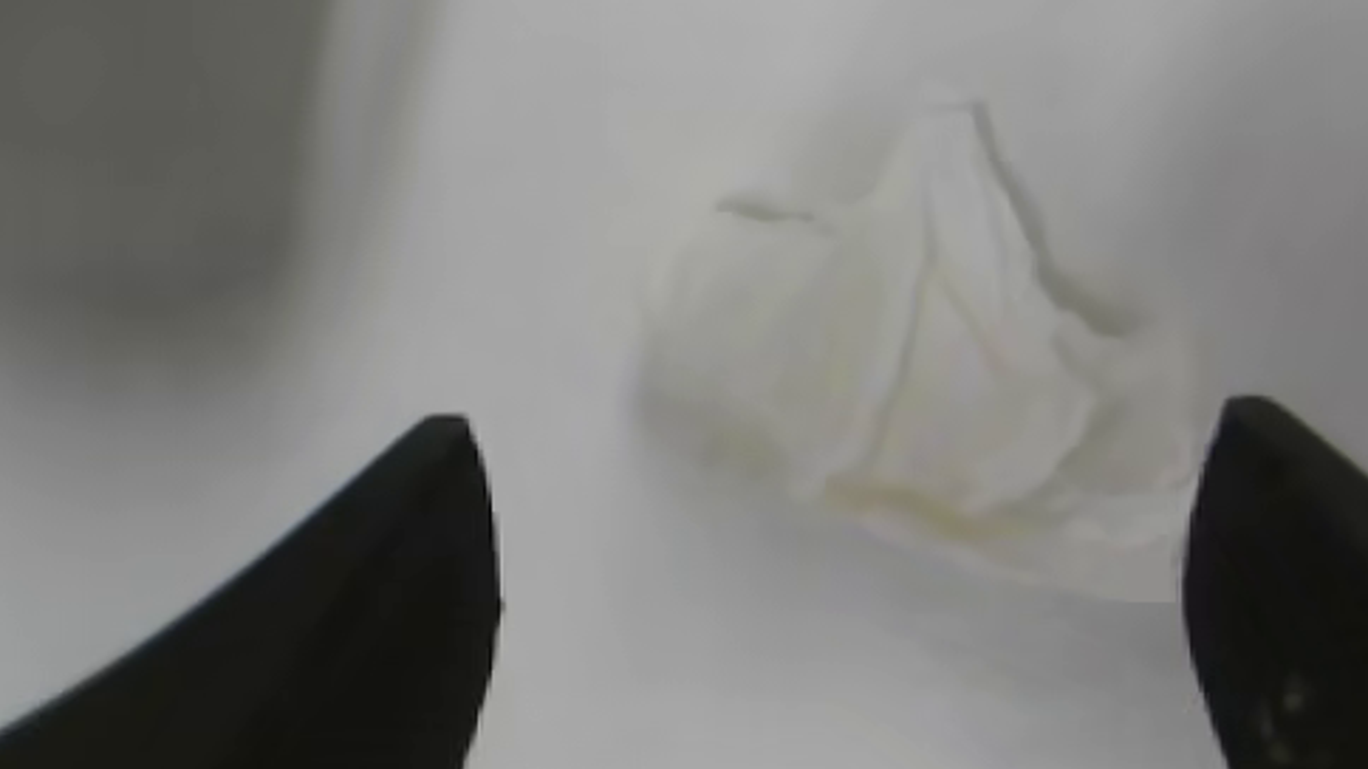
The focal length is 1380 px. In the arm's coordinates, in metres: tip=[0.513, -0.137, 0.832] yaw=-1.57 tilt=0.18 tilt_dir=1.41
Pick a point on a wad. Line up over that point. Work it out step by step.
Wad: pixel (928, 357)
Spot straight below the gripper: (906, 301)
Gap right in the image ~ 0.003 m
Gap up in the image ~ -0.007 m
Image right, in the arm's axes = (cos(yaw), sin(yaw)) = (cos(-1.57), sin(-1.57)) = (0.001, -1.000)
Image up, in the arm's axes = (-sin(yaw), cos(yaw)) = (1.000, 0.001)
Move = gap right * image right + gap up * image up = 0.003 * (0.001, -1.000) + (-0.007) * (1.000, 0.001) = (-0.007, -0.003) m
New position = tip + move = (0.513, -0.137) + (-0.007, -0.003) = (0.506, -0.140) m
Length of the move = sqrt((-0.007)**2 + (-0.003)**2) = 0.008 m
Already lined up (within 0.02 m)? 0.008 < 0.02, so yes
